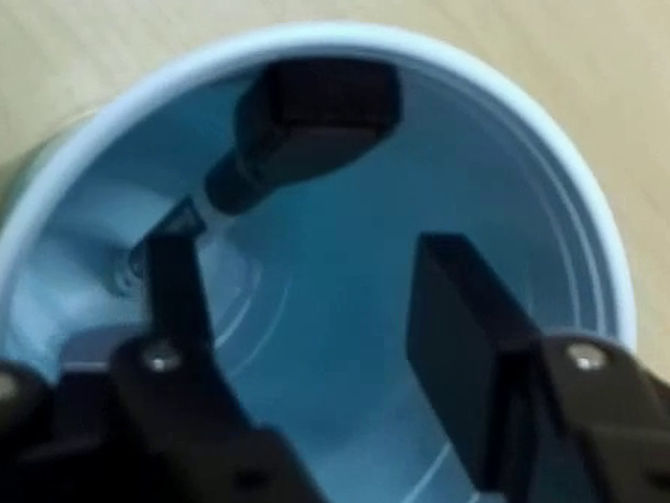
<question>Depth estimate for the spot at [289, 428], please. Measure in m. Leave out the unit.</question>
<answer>0.216</answer>
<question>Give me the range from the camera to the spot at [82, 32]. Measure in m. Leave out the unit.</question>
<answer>0.247</answer>
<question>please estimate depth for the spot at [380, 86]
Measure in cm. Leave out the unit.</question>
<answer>14.8</answer>
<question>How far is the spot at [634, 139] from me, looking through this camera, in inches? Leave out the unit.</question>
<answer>12.2</answer>
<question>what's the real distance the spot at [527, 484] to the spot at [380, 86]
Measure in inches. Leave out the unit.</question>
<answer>2.0</answer>
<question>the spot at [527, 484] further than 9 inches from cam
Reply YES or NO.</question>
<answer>NO</answer>
